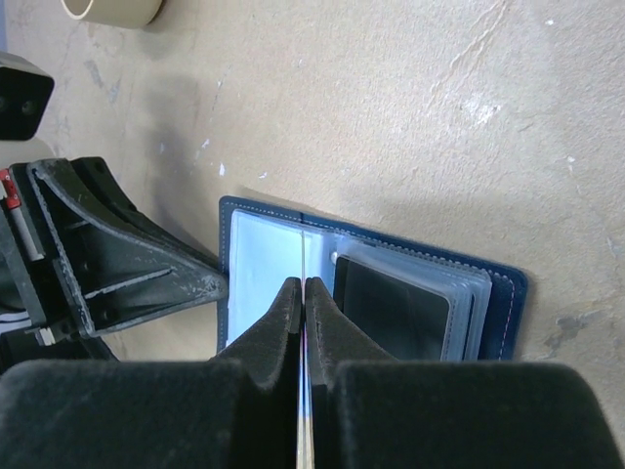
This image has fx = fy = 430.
**Distance of the spot at pixel [180, 331] from the lens?**
31.0 centimeters

**What is the distance between the camera and the spot at pixel [470, 22]?**
14.1 centimeters

**What depth does the camera see the spot at pixel [316, 70] at?**
18.9 centimeters

**Straight-line distance, the spot at pixel [242, 37] to the spot at pixel [63, 400]?**
22.1 centimeters

**Which is at a greater distance from the camera, the spot at pixel [242, 37] or the spot at pixel [526, 231]?**
the spot at pixel [242, 37]

**Estimate the camera's range to the spot at pixel [526, 113].**
13.3 centimeters

